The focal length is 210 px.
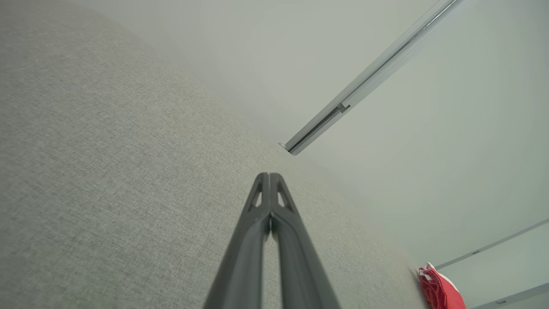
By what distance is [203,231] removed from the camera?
19.8 cm

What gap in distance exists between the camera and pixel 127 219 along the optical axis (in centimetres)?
16.2

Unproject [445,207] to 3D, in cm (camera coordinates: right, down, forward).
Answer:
(76.1, 19.5, 89.9)

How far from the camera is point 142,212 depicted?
17.3 centimetres

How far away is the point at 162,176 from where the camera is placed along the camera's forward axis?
8.08 inches

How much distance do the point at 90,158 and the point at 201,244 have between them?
11.9 cm

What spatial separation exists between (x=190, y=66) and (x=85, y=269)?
709mm

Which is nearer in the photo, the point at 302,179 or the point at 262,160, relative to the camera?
the point at 262,160

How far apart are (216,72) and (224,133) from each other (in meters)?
0.465

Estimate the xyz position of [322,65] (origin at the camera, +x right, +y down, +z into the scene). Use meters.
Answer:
(0.157, -0.310, 0.663)

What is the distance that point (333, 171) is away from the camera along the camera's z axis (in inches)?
33.93

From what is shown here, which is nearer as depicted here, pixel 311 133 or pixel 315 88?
pixel 315 88

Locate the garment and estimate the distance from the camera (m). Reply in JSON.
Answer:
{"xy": [439, 291], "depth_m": 0.442}

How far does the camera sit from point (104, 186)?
16.6cm

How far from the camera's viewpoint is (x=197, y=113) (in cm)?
31.7

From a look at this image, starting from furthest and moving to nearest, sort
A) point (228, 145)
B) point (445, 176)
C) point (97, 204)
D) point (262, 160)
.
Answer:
point (445, 176) > point (262, 160) > point (228, 145) > point (97, 204)

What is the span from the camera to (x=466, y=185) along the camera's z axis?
2.733ft

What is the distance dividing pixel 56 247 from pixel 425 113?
0.902 meters
